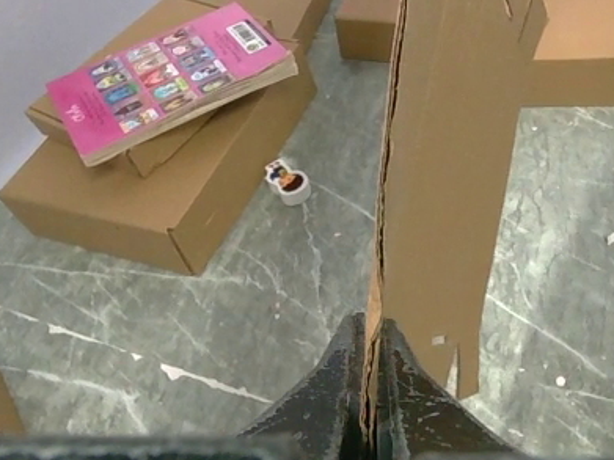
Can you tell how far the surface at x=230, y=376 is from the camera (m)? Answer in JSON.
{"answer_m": 0.482}
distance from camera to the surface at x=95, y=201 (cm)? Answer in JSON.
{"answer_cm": 54.5}
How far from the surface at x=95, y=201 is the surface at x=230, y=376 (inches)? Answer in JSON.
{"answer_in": 7.6}
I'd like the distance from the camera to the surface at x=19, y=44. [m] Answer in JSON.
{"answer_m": 0.672}
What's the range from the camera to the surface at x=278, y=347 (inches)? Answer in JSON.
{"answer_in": 19.3}
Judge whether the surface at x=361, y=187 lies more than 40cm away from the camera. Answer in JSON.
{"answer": true}
